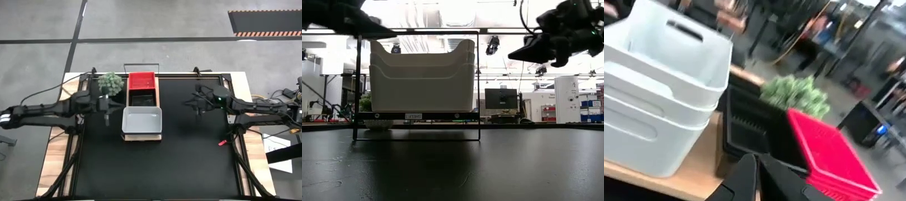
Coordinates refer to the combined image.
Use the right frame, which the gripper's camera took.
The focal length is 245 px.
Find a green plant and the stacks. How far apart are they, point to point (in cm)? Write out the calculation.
Green plant: at (795, 94), depth ≈ 49.0 cm
Stacks: at (644, 82), depth ≈ 19.8 cm
Difference across the image ≈ 19.1 cm
Depth difference = 49.0 - 19.8 = 29.2 cm
Straight-line distance = sqrt(difference across the image^2 + depth difference^2) = sqrt(19.1^2 + 29.2^2) = 34.9 cm
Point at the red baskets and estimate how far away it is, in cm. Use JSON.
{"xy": [829, 161], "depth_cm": 44.6}
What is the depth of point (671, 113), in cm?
21.4
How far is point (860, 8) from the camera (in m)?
3.64
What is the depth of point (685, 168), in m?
0.29
